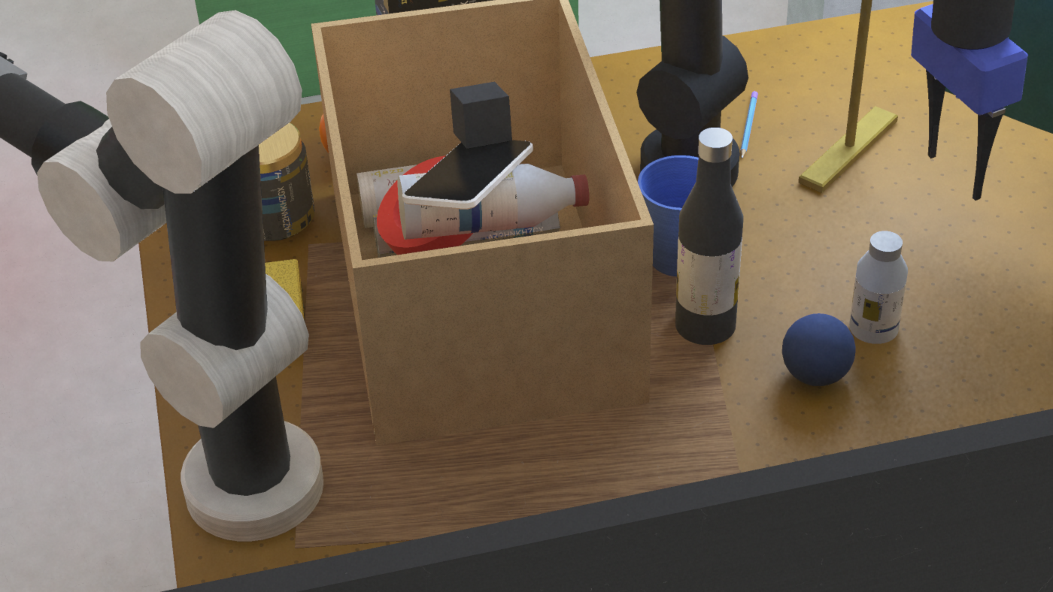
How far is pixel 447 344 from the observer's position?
1520 mm

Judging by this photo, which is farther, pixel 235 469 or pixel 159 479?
pixel 159 479

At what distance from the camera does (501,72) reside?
5.873 feet

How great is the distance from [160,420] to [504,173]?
1.317ft

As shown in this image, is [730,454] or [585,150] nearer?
[730,454]

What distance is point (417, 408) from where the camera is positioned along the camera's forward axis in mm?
1567

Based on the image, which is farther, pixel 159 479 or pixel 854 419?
pixel 159 479

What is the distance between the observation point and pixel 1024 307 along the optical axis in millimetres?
1701

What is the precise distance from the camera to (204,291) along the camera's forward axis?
1329mm

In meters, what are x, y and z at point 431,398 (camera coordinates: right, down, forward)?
(-0.087, 0.094, 1.562)

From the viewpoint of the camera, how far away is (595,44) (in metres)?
3.288

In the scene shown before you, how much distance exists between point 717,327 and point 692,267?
80 millimetres

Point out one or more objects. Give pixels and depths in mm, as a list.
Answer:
- ball [818,349]: 1583 mm

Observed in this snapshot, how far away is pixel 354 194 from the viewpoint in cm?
186.0

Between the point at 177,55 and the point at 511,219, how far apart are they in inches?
18.97

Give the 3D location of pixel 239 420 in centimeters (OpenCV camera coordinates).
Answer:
(-24.1, 10.5, 144.0)

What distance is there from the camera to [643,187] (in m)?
1.723

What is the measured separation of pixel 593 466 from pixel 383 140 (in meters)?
0.464
